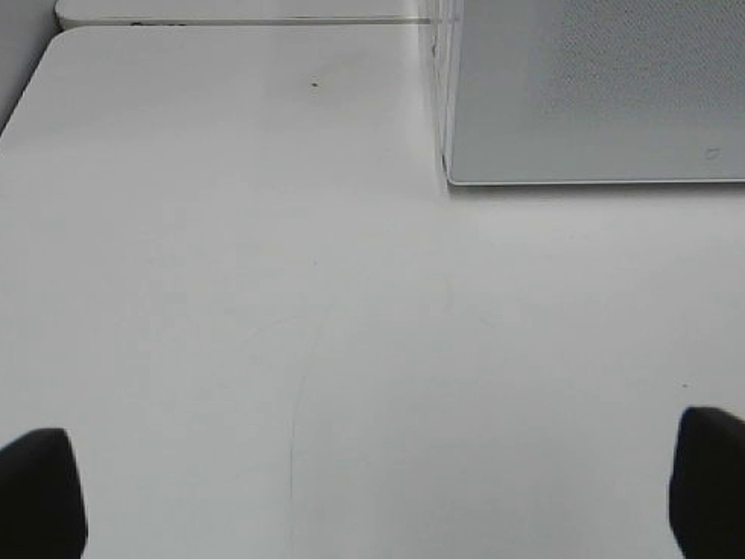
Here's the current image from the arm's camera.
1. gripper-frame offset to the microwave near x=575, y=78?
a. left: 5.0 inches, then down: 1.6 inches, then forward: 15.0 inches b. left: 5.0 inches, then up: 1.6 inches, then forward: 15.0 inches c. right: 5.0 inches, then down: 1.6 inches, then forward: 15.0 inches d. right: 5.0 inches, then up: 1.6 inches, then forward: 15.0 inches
d. right: 5.0 inches, then up: 1.6 inches, then forward: 15.0 inches
